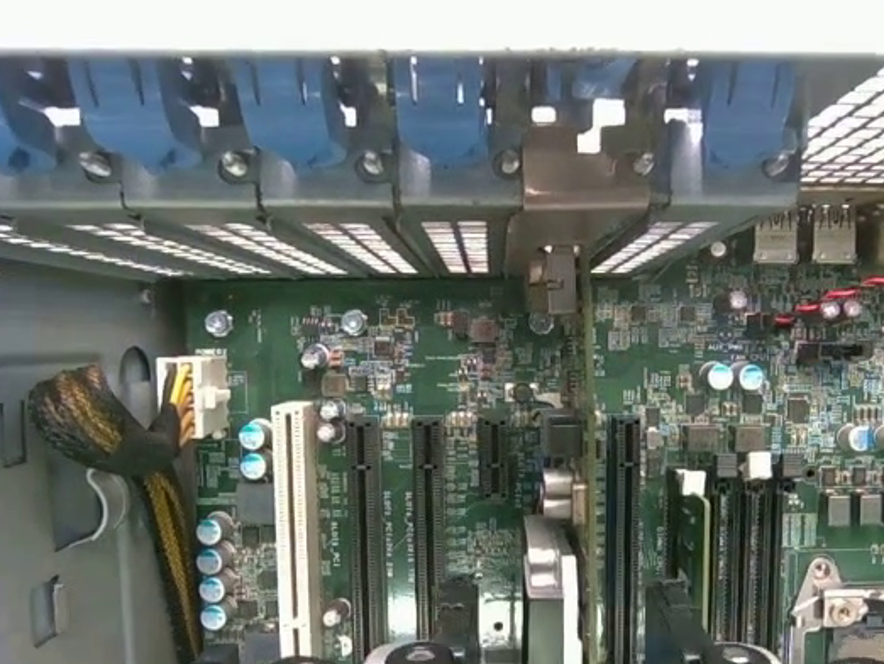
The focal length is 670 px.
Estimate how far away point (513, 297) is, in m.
0.210
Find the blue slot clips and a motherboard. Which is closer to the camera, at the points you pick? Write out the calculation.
Blue slot clips: at (437, 127), depth ≈ 8.8 cm
Motherboard: at (795, 441), depth ≈ 21.7 cm
Depths: 8.8 < 21.7
Closer: blue slot clips
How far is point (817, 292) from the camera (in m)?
0.214
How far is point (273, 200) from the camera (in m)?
0.100
